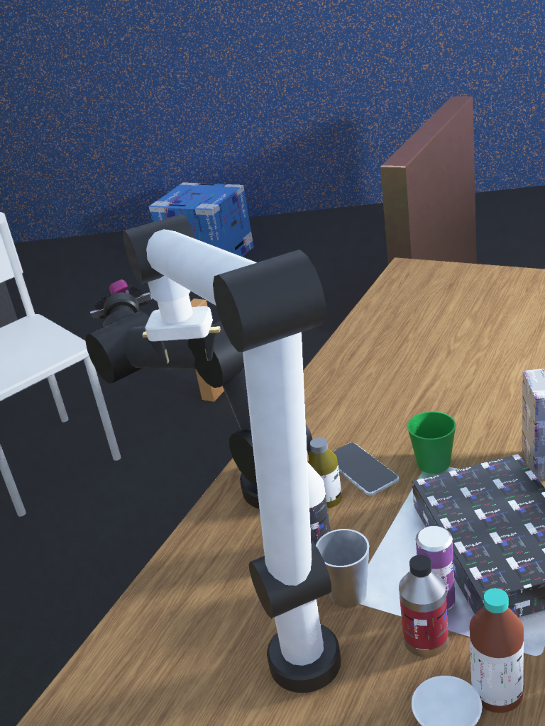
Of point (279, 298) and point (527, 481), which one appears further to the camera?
point (527, 481)

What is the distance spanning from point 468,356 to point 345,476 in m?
0.48

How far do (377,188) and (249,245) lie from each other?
81.7 cm

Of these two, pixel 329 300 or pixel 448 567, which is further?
pixel 329 300

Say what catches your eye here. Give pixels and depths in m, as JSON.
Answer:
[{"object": "phone", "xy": [364, 469], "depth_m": 1.633}, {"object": "box", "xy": [534, 421], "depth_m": 1.490}]

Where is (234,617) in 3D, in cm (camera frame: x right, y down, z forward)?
(-6.0, 40.2, 138.0)

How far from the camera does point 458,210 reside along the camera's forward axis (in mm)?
3554

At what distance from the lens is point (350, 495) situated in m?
1.59

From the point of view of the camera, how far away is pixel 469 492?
1462 mm

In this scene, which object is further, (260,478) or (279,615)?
(279,615)

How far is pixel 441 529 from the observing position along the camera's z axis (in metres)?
1.29

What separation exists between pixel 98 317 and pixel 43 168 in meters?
1.22

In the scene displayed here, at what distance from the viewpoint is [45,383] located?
362.5 centimetres

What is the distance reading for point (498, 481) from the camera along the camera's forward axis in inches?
58.11

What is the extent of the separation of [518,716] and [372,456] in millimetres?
599

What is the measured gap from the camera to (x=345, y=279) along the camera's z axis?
13.305 ft

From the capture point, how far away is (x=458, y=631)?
129.3 centimetres

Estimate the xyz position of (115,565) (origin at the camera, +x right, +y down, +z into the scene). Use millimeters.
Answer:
(-474, 611, 2635)
